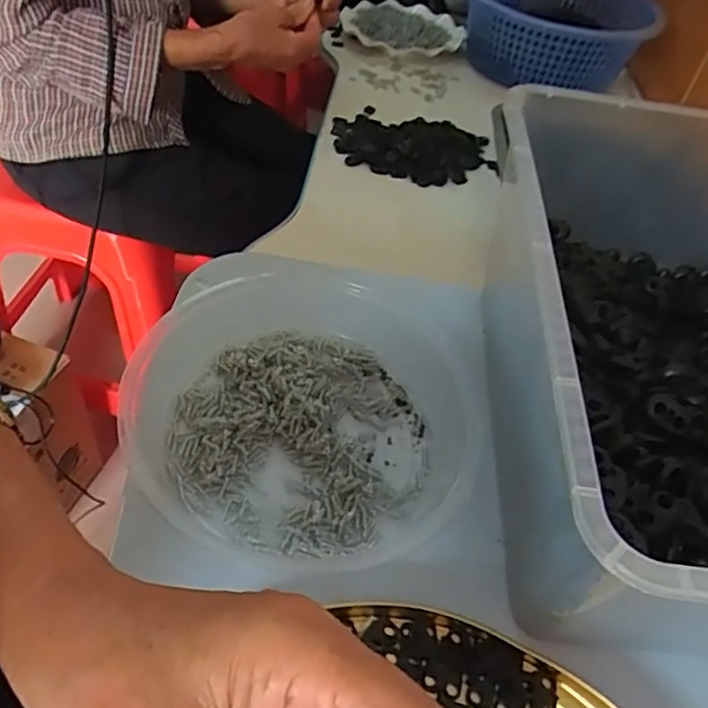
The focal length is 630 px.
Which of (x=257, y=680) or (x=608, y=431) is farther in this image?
(x=608, y=431)

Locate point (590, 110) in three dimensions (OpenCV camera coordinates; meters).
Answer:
(0.143, -0.147, 0.383)

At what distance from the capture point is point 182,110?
0.830 m

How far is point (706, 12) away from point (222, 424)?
832 millimetres

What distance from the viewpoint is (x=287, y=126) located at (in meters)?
0.871

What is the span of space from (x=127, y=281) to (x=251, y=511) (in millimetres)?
680

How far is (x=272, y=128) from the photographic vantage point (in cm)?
86.1

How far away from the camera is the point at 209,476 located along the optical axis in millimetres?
338

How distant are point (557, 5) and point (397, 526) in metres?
0.973

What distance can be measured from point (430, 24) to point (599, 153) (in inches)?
24.69

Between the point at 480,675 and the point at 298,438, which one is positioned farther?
the point at 298,438

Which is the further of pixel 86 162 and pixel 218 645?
pixel 86 162

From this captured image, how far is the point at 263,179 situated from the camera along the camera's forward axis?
0.860 m

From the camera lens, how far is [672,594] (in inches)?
7.47

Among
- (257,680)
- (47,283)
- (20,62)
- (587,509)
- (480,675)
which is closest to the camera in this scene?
(257,680)

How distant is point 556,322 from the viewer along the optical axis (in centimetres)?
24.8

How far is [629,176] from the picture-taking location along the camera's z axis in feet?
1.400

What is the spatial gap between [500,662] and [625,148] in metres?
0.313

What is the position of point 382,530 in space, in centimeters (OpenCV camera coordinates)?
(1.5, 9.4, 34.0)

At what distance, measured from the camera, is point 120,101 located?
0.701 m

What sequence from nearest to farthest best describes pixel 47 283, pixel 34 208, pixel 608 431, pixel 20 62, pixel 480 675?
pixel 608 431, pixel 480 675, pixel 20 62, pixel 34 208, pixel 47 283

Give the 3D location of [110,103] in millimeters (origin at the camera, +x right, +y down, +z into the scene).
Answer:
(-280, -288, 706)

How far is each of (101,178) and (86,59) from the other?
0.129 metres
